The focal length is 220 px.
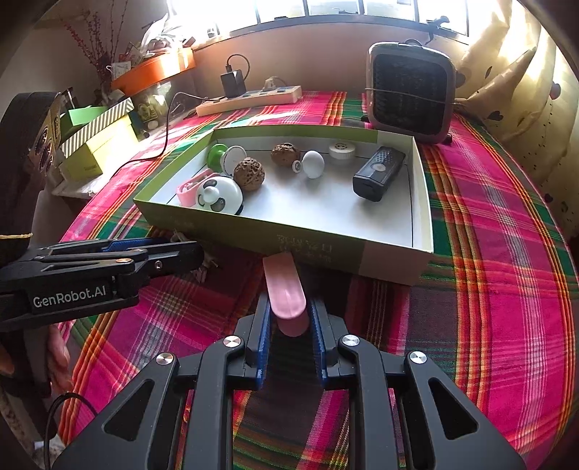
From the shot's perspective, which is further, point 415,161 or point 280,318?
point 415,161

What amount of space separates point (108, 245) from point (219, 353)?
0.129 m

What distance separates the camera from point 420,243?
122 mm

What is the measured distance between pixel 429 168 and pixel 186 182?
10.20 inches

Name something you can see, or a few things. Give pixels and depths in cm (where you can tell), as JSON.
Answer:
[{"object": "small grey heater", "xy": [411, 90], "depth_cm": 19.0}, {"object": "pink clip", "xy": [284, 289], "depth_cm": 11.3}, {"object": "power strip", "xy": [250, 99], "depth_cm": 40.7}, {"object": "green box", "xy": [326, 250], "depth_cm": 12.4}, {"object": "orange tray", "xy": [152, 71]}]

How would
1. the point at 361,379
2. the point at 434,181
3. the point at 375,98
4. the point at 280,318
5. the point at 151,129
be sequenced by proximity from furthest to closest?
the point at 151,129 > the point at 375,98 > the point at 434,181 > the point at 280,318 > the point at 361,379

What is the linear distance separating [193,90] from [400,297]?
0.773 meters

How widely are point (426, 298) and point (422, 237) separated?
1.51 inches

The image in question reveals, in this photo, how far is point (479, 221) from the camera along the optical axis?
0.145 metres

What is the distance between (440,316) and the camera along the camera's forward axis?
108 millimetres

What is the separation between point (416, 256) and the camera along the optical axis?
0.334 ft

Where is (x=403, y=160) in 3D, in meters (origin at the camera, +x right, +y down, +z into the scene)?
(0.106, -0.076, 0.175)

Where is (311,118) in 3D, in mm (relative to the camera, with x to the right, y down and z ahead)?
(38, -202, 321)

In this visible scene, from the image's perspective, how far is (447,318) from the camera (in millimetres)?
106

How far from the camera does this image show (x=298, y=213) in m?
0.177

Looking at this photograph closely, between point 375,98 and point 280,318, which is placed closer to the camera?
point 280,318

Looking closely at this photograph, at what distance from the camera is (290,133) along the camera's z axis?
22.6 cm

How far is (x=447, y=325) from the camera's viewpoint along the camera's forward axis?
0.103 metres
